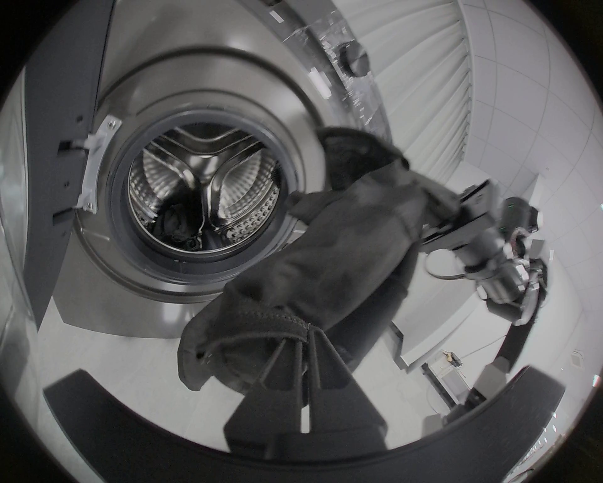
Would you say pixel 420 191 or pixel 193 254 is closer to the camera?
pixel 420 191

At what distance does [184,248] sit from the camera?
1.120ft

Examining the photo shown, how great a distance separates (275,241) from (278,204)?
0.08 meters

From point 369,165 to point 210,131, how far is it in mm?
450

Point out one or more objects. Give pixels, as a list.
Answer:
- hem [252, 314]

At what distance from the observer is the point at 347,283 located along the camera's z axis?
10.7 centimetres

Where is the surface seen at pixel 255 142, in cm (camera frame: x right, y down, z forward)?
(-14.6, -31.4, 46.1)

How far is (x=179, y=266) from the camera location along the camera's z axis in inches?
11.67

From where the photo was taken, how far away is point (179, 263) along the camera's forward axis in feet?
1.00

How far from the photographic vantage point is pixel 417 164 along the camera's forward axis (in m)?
1.23

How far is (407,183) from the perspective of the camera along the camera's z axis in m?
0.13

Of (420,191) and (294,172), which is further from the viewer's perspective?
(294,172)

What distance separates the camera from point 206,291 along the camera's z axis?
35.9 cm

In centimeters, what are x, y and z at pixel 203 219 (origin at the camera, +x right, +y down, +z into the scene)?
(-34.8, -7.8, 52.9)

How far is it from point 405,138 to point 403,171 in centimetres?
123.0

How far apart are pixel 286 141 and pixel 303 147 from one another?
34 millimetres

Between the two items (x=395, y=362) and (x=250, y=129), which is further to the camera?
(x=395, y=362)

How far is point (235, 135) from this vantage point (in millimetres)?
411
